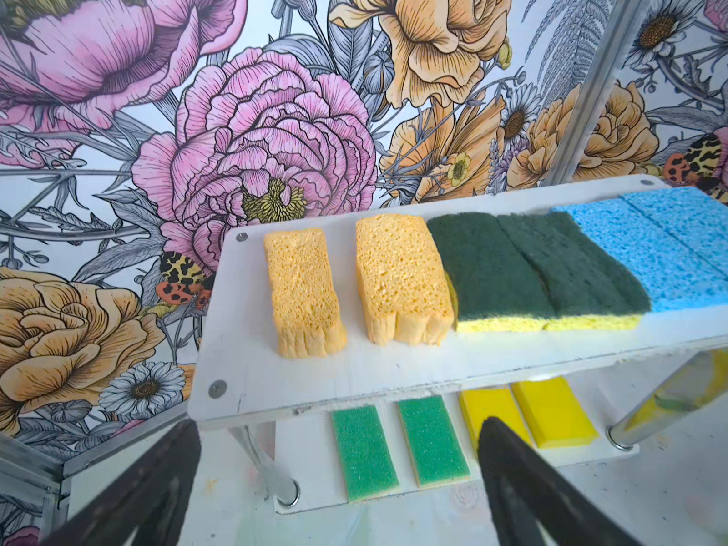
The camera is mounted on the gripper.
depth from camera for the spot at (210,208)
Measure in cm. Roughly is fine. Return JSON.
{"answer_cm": 40}
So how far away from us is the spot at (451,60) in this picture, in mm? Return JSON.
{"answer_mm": 476}
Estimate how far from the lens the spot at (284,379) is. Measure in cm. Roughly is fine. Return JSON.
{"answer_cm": 21}
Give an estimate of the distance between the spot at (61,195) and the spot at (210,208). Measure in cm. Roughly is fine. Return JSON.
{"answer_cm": 15}
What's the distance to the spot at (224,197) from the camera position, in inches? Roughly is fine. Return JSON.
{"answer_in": 16}
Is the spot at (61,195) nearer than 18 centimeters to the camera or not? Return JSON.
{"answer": false}
